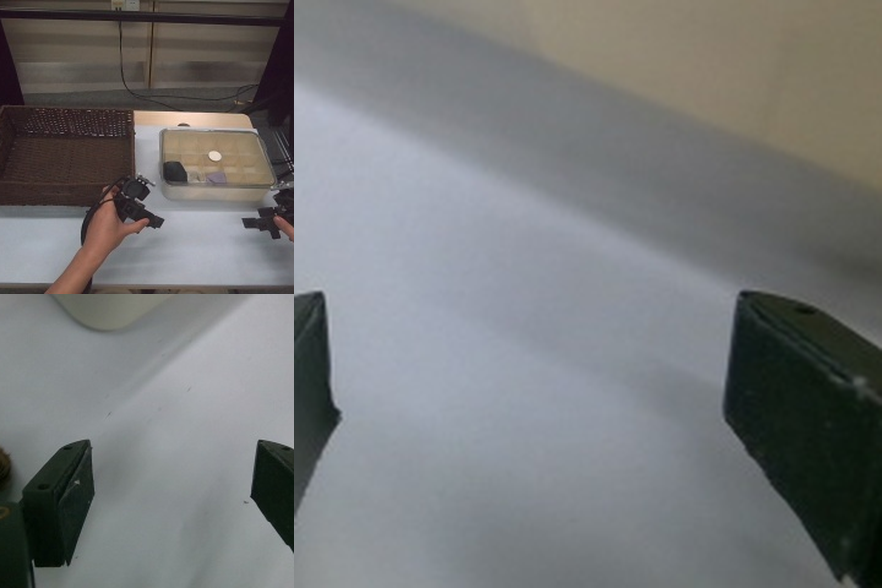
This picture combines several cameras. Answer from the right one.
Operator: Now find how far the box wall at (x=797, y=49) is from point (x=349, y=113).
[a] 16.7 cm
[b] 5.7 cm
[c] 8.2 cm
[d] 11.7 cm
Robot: d
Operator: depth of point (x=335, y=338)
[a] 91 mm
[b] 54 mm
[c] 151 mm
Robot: c
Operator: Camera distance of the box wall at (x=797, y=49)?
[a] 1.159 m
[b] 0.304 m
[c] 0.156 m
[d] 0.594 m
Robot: c
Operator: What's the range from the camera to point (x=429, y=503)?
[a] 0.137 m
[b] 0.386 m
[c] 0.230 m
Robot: a
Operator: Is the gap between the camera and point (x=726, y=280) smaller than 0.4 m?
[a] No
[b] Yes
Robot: b
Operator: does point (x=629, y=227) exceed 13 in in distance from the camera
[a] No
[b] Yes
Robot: a
